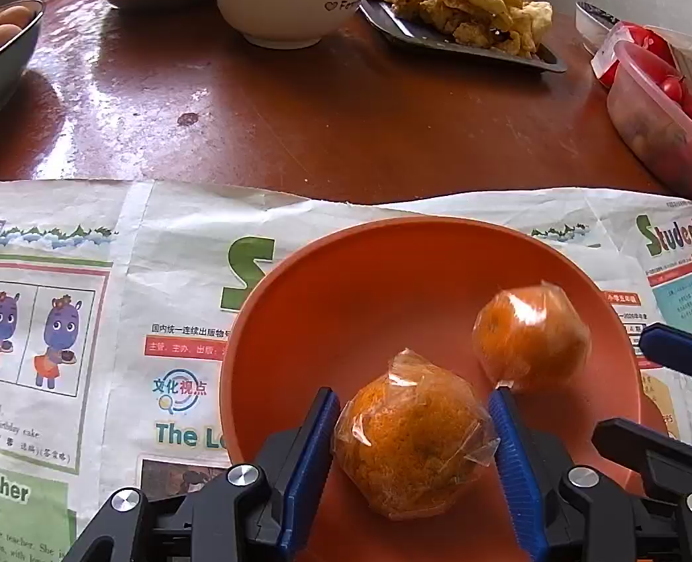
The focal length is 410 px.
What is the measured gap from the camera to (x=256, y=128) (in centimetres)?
21.1

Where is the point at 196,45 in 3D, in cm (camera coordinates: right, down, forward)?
(-11.8, -17.4, 25.5)

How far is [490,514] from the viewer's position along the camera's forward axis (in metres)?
0.116

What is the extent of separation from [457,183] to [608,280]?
0.102 m

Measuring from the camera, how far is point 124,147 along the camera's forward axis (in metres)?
0.190

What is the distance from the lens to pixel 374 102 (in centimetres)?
24.2

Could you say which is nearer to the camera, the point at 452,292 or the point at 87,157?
the point at 452,292

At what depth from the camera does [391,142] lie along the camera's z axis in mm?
223

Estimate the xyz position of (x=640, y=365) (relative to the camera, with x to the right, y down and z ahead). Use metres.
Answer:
(0.150, 0.043, 0.167)

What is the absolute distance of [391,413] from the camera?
0.097 metres

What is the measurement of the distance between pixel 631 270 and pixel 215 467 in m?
0.239

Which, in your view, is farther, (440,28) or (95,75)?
(440,28)

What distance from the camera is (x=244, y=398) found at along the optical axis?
0.366ft

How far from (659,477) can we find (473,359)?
8.5 cm

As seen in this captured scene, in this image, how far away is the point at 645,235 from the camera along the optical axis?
223 millimetres

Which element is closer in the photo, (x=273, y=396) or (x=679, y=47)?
(x=273, y=396)

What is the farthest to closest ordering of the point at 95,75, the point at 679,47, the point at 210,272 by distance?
the point at 679,47 → the point at 95,75 → the point at 210,272

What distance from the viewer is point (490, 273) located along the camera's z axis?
0.530 feet

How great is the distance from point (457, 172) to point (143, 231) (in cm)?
16.5

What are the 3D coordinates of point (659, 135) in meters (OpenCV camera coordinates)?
(0.254, -0.129, 0.252)

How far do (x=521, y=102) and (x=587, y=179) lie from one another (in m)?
0.088

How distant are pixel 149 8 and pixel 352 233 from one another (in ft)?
1.041

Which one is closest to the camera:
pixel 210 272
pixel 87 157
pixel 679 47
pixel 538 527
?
pixel 538 527
